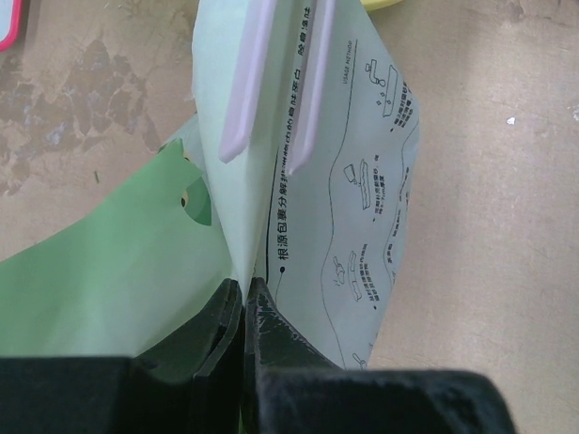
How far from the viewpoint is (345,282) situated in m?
0.19

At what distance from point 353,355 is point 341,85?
4.67 inches

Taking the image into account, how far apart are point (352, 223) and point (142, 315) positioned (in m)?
0.10

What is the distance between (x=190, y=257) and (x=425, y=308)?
0.671ft

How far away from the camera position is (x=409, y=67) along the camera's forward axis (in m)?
0.31

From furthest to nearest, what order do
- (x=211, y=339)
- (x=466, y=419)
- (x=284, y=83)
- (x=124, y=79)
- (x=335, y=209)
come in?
(x=124, y=79), (x=335, y=209), (x=284, y=83), (x=211, y=339), (x=466, y=419)

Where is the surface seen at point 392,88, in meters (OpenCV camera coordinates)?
(0.049, -0.061, 0.196)

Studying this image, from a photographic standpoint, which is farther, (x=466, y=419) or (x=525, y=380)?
(x=525, y=380)

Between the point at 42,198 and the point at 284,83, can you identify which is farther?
the point at 42,198

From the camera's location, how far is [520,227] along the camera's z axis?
0.29 meters

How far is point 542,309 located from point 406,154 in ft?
0.56

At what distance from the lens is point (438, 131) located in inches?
12.01

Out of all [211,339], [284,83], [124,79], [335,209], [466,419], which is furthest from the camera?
[124,79]

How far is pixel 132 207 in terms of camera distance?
0.16 m

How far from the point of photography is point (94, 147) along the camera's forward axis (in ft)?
1.09

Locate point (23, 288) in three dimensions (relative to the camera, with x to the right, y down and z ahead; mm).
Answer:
(-92, 25, 134)

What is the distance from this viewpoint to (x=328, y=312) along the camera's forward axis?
0.18 meters

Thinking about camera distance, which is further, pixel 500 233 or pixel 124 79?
pixel 124 79

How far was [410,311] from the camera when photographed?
0.30 m

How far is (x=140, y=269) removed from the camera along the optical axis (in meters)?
0.15

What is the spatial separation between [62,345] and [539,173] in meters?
0.31

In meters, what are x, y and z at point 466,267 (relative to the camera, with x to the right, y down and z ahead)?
(0.127, 0.036, 0.297)
